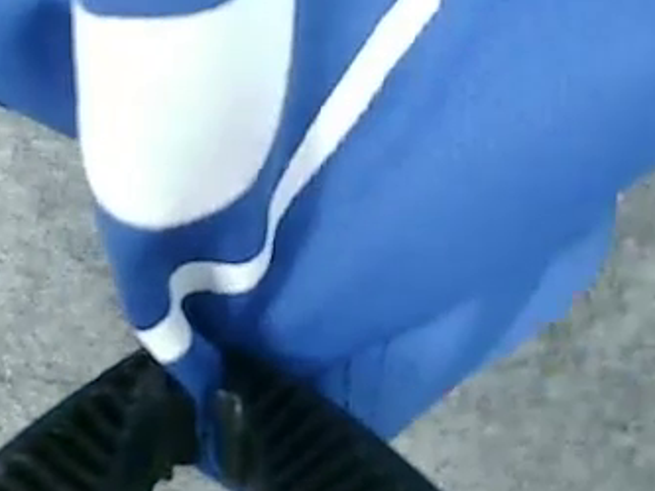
Of the point at <579, 458> and the point at <63, 55>, which has the smaller depth? Answer: the point at <63, 55>
